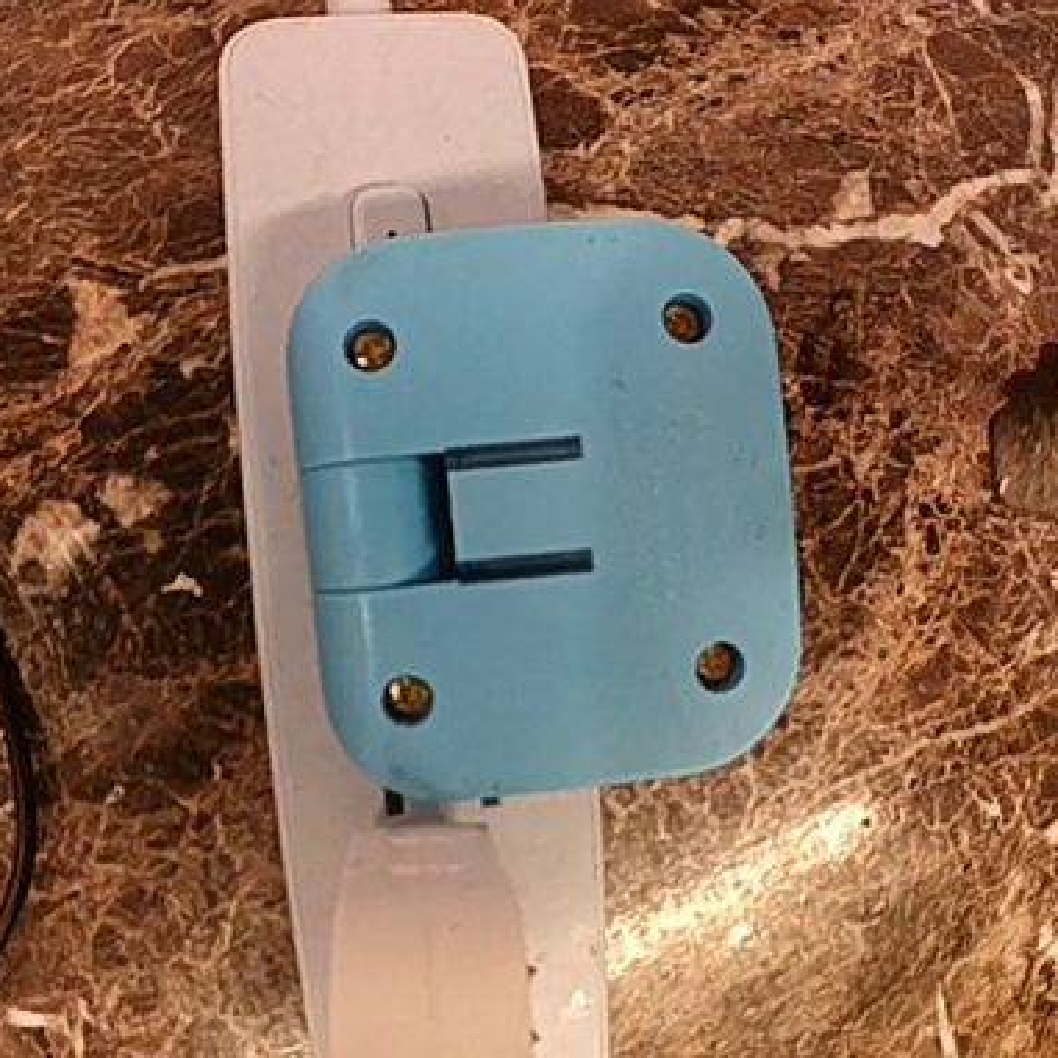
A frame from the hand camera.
direction to move the blue plug to reach the white power strip, left or right: left
Vertical direction of the blue plug from the white power strip in the frame: down
